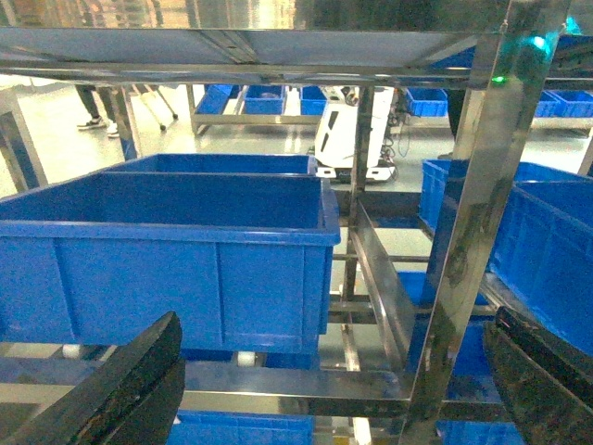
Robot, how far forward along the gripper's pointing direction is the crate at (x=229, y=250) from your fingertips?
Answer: Approx. 28.0 cm
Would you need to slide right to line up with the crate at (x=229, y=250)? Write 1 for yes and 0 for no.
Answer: 0
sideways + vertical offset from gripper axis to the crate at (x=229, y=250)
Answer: 9.3 cm left, 16.4 cm down
